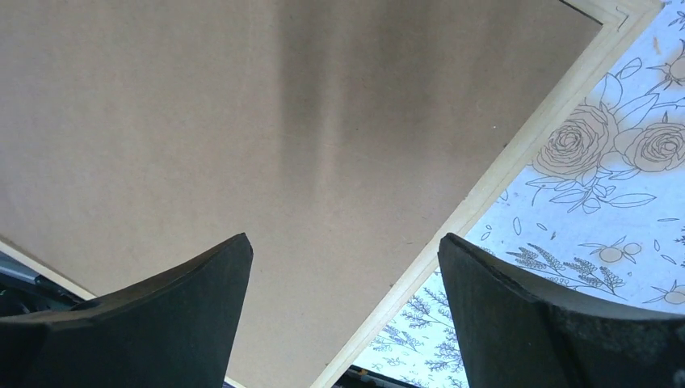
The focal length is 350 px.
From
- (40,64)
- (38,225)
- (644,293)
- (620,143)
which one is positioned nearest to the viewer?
(620,143)

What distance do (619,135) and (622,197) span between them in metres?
0.036

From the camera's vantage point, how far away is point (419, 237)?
21.9 cm

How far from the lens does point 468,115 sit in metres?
0.177

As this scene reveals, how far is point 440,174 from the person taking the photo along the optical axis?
19.5cm

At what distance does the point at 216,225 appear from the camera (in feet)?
0.835

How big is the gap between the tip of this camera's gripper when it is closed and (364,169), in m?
0.067

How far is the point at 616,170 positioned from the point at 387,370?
0.231 meters

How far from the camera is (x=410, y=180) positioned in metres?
0.202

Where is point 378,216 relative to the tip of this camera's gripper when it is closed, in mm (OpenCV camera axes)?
(21, -7, 69)

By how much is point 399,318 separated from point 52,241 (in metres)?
0.321

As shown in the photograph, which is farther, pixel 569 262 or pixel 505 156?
pixel 569 262

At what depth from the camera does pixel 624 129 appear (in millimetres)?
174

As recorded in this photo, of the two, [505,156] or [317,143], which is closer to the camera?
[505,156]

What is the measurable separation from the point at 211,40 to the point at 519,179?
190 mm

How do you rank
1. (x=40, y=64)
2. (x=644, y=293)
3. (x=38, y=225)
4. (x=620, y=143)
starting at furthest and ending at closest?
(x=38, y=225) → (x=40, y=64) → (x=644, y=293) → (x=620, y=143)

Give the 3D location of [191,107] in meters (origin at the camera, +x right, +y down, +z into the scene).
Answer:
(-0.096, -0.056, 0.215)

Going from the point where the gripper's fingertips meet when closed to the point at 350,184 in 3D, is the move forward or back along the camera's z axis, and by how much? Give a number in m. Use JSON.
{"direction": "forward", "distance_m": 0.063}

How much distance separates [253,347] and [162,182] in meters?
0.166

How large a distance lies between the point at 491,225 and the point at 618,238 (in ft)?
0.228

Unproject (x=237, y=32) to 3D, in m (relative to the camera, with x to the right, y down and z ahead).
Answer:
(-0.058, -0.089, 0.187)

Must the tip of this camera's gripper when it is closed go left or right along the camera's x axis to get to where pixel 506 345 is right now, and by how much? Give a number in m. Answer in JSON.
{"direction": "right", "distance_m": 0.041}

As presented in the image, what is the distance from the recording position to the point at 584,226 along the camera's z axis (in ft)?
0.662

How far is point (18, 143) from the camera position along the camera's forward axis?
0.894ft

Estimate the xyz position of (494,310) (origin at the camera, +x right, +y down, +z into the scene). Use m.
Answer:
(0.040, 0.030, 0.092)

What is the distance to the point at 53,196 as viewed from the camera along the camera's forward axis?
0.290m

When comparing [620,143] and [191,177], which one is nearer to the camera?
[620,143]
